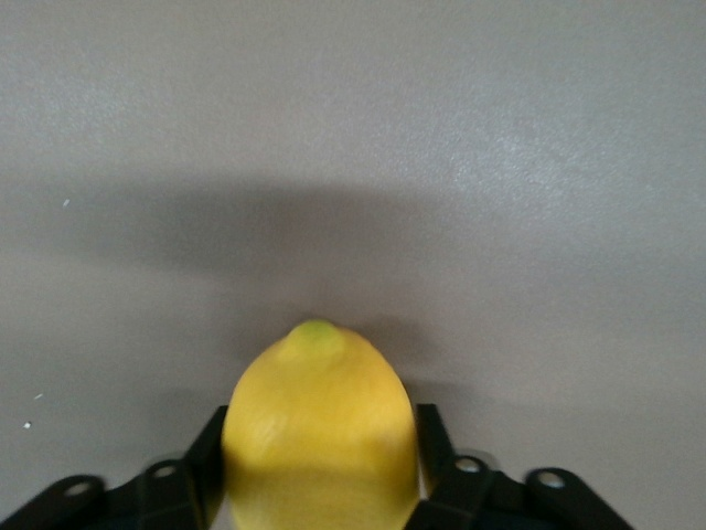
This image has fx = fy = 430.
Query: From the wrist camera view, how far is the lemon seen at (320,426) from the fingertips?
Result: 5.0 cm
